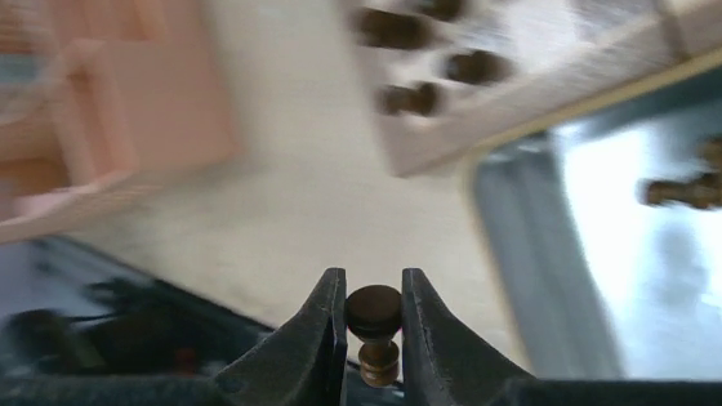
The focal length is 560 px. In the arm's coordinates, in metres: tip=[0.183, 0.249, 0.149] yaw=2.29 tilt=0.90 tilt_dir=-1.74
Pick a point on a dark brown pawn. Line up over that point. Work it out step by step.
Dark brown pawn: at (375, 330)
Spot straight below the gripper: (571, 197)
Gap right in the picture: about 0.019 m, ignoring height (the point only appears left of the landing spot because of the viewpoint)
Gap up in the picture: about -0.002 m
Picture right, in the arm's axes = (cos(yaw), sin(yaw)) = (cos(2.29), sin(2.29)) = (-0.659, 0.752)
Picture up, in the arm's axes = (-sin(yaw), cos(yaw)) = (-0.752, -0.659)
Move = gap right * picture right + gap up * picture up = 0.019 * (-0.659, 0.752) + (-0.002) * (-0.752, -0.659) = (-0.011, 0.016) m
Goal = tip + move = (0.183, 0.249) + (-0.011, 0.016) = (0.172, 0.265) m
Length of the move = sqrt((-0.011)^2 + 0.016^2) = 0.019 m
Lined up to begin with (within 0.02 m)? 0.019 < 0.02, so yes
